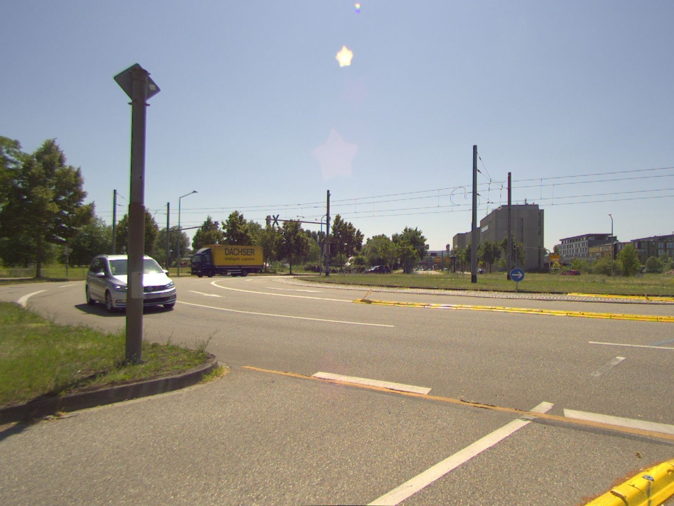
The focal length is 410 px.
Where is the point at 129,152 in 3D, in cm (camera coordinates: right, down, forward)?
(-266, -125, 543)

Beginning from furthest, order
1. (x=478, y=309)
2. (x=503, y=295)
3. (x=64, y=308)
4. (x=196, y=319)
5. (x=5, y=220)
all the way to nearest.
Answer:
(x=5, y=220) → (x=503, y=295) → (x=64, y=308) → (x=478, y=309) → (x=196, y=319)

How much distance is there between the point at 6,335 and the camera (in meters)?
7.17

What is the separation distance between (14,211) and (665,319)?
133 feet

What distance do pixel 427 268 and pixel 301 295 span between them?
2474 cm

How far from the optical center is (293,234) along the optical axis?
6811cm

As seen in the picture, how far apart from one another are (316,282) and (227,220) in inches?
1725

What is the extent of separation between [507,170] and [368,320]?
2913 centimetres

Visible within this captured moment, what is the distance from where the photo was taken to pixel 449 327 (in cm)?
871

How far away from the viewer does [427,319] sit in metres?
9.63

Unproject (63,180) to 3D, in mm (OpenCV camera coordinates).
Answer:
(-22694, -5763, 35225)

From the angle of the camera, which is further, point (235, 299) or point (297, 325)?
point (235, 299)

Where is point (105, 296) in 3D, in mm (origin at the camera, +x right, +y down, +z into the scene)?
(-6928, 1252, 12614)

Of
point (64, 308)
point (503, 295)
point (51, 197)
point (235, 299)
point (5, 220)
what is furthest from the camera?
point (51, 197)

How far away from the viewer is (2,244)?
72.5 meters

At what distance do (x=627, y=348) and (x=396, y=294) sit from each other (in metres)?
9.56

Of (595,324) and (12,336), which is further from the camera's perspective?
(595,324)

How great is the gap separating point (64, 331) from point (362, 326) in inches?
221

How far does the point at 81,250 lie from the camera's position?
250ft

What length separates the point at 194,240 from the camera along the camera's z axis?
67.1 metres

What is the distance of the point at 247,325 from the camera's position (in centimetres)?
918

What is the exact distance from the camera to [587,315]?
1024cm

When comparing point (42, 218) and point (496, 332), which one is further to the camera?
point (42, 218)
